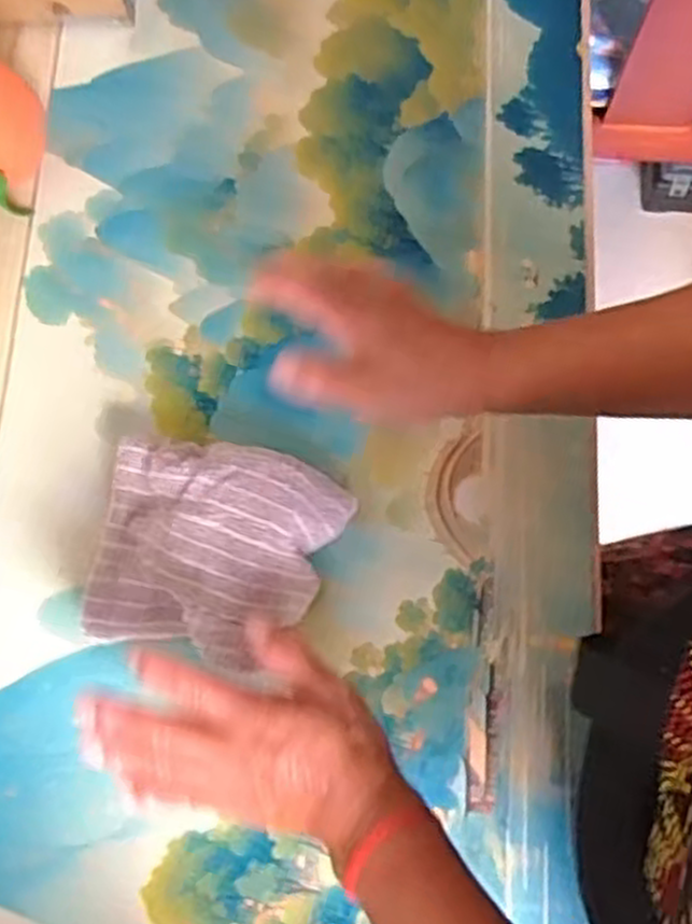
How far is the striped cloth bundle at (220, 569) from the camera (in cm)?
50.7
